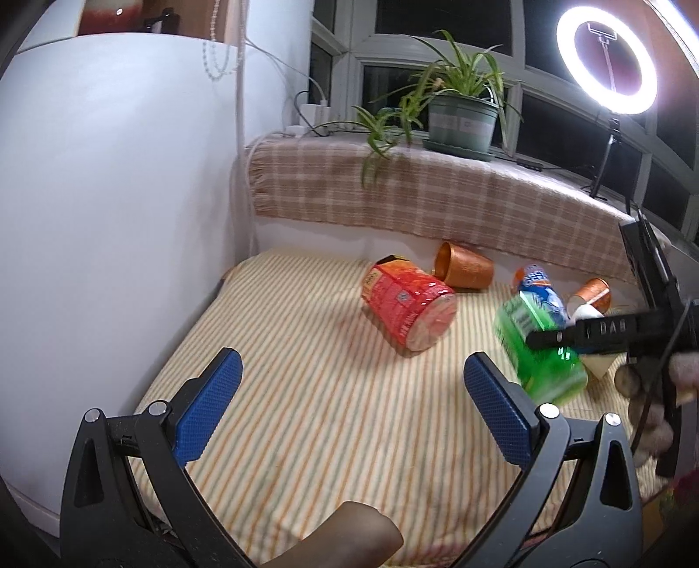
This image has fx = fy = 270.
Question: how far is it the checked cloth @ [437, 205] to the potted plant @ [462, 117]
Give it in inches.
Answer: 7.3 inches

Question: Straight-line distance, the orange cup @ [462, 265] to the red cup @ [406, 306] (inches)?
Answer: 6.1 inches

Question: Which is nearest the camera out of the striped bench @ [305, 414] and the checked cloth @ [437, 205]?
Answer: The striped bench

Question: Report the point-to-point distance between pixel [437, 404] and the striped bench @ [305, 414]. Give it in inches.
Answer: 5.2 inches

Question: How far from pixel [344, 320] is pixel [471, 298] (inches)?
Answer: 8.1 inches

